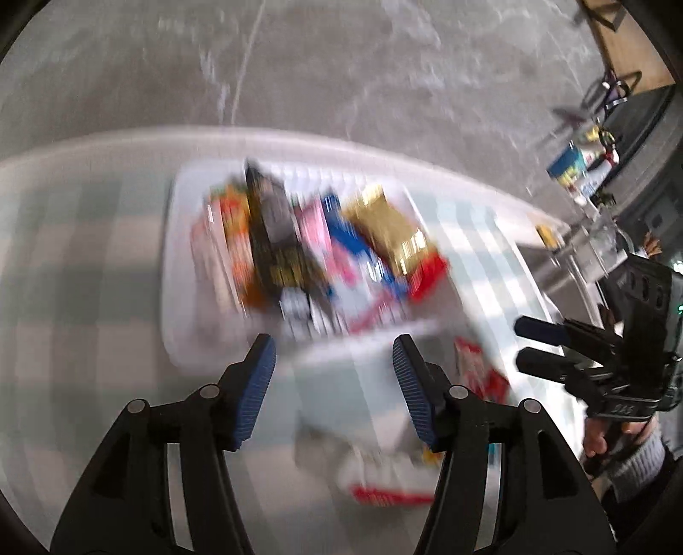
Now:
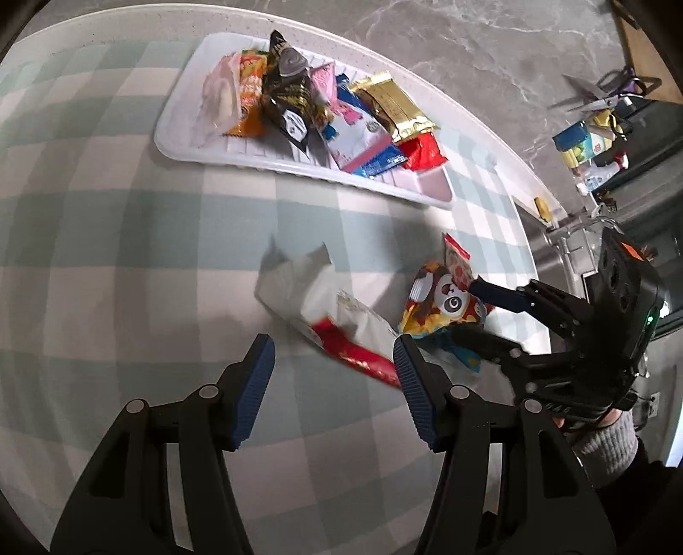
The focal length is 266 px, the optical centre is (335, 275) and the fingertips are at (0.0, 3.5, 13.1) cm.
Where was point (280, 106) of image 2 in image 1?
[276, 283]
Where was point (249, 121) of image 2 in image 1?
[248, 294]
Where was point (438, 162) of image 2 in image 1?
[441, 272]
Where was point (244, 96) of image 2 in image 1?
[237, 269]
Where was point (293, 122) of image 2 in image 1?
[294, 302]
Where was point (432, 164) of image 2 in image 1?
[436, 278]
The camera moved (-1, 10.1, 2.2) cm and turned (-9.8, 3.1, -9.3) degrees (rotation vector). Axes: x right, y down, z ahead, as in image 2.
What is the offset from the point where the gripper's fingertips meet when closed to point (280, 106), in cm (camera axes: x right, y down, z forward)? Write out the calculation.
In image 1: (276, 283)
Lens distortion: too large to triangulate
Depth by eye ≈ 18.1 cm
Right of the camera ≈ -4.5 cm
Down from the camera ≈ -13.7 cm
Offset = (right, down, depth) - fingertips = (-4.5, -13.7, 18.1) - (0.0, 3.5, 13.1) = (-4.5, -17.2, 5.0) cm
Between the fingers? no
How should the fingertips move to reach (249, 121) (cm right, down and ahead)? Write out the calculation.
In image 1: (248, 294)
Lens distortion: too large to triangulate
Depth by eye ≈ 19.4 cm
Right of the camera ≈ -7.4 cm
Down from the camera ≈ -13.3 cm
Offset = (right, down, depth) - fingertips = (-7.4, -13.3, 19.4) - (0.0, 3.5, 13.1) = (-7.4, -16.8, 6.3) cm
Between the fingers? no
